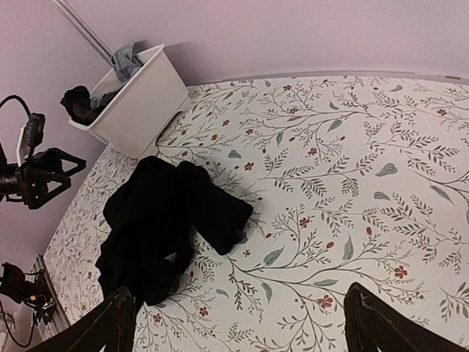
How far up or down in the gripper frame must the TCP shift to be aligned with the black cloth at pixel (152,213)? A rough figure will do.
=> down: 11 centimeters
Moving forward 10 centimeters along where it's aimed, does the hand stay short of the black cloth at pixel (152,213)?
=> yes
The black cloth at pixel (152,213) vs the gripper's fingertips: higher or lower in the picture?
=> higher
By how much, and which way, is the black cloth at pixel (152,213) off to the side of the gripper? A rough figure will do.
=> left: 12 centimeters
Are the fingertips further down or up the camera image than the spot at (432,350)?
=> up
